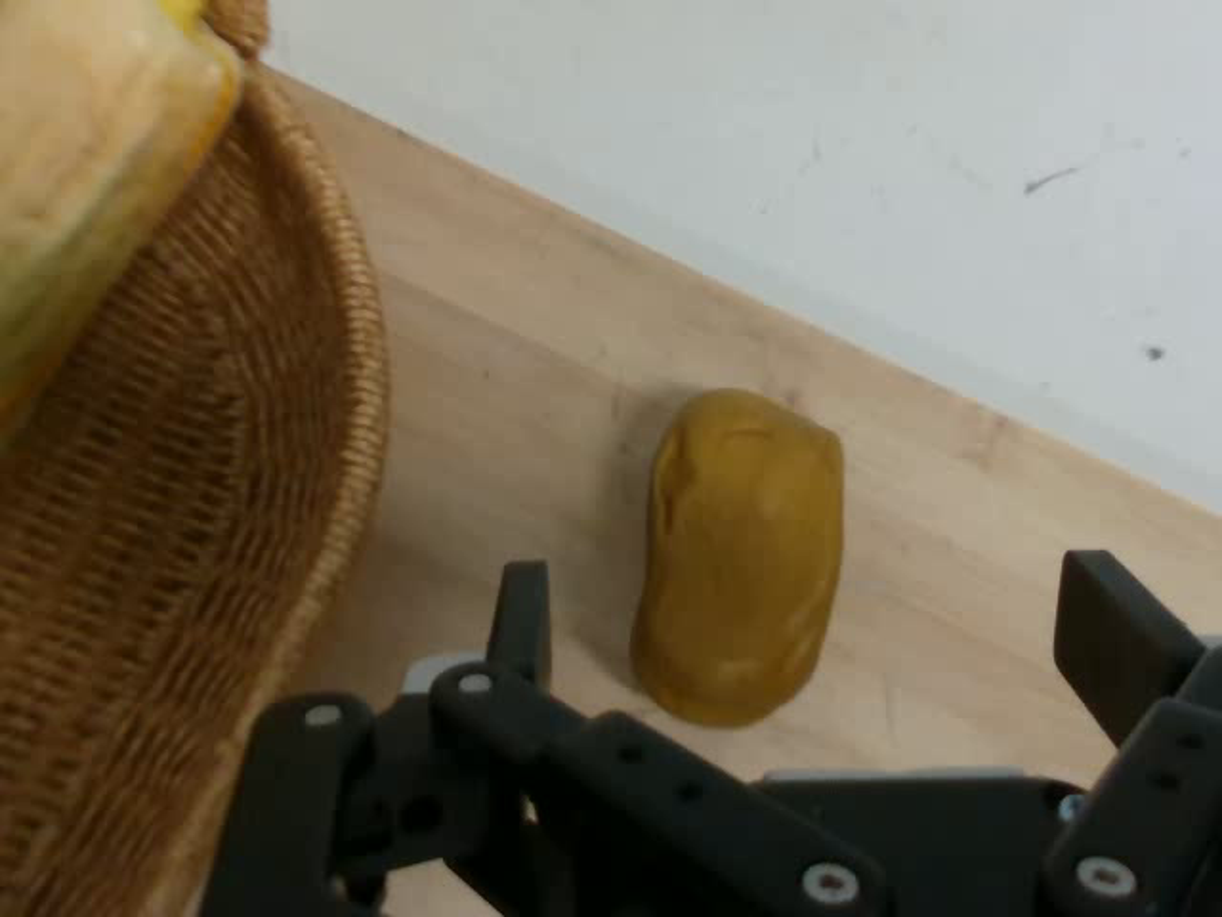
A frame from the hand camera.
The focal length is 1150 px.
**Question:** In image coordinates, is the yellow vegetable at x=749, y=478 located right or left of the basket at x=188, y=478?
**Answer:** right

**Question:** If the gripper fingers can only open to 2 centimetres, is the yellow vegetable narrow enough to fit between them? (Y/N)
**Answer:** N

